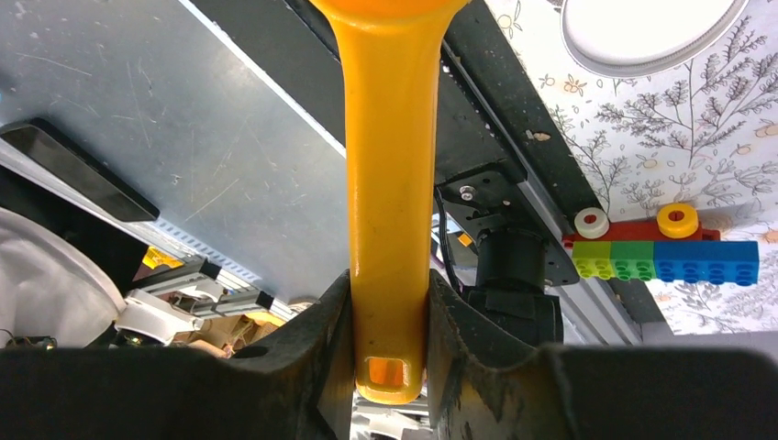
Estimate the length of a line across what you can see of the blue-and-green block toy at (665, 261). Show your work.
Physical span ≈ 3.4 cm
Edge pixels: (665, 241), (665, 281)
Apparent span = 281 - 241 = 40 px
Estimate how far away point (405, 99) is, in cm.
9.1
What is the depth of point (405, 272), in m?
0.106
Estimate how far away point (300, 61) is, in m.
0.286
